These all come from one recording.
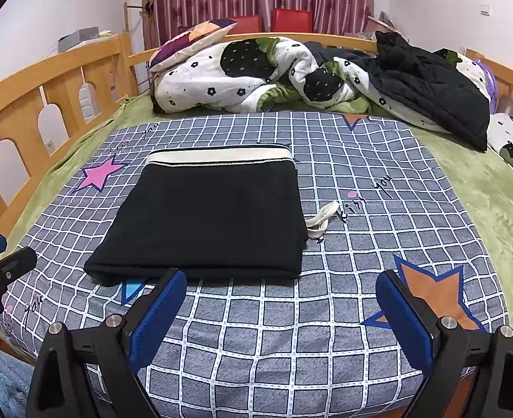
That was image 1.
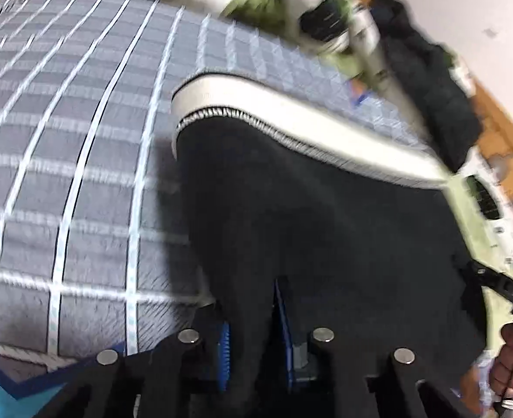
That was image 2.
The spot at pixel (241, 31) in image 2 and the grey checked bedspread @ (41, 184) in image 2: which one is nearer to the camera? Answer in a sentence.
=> The spot at pixel (241, 31) in image 2 and the grey checked bedspread @ (41, 184) in image 2 differ in depth, and the closer of them is the grey checked bedspread @ (41, 184) in image 2.
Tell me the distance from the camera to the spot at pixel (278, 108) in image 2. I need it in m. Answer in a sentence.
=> The distance between the camera and the spot at pixel (278, 108) in image 2 comes out to 0.154 m.
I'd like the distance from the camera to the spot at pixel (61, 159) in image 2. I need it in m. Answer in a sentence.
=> The image puts the spot at pixel (61, 159) in image 2 at a depth of 0.135 m.
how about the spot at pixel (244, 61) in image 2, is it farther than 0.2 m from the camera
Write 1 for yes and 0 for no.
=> 1
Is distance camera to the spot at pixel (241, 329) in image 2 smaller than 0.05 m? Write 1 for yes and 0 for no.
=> 0
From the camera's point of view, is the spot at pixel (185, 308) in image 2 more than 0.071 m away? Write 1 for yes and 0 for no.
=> 1
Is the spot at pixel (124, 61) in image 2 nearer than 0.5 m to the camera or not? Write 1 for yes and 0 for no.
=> 1
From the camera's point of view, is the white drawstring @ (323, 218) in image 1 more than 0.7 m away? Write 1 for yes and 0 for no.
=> 0
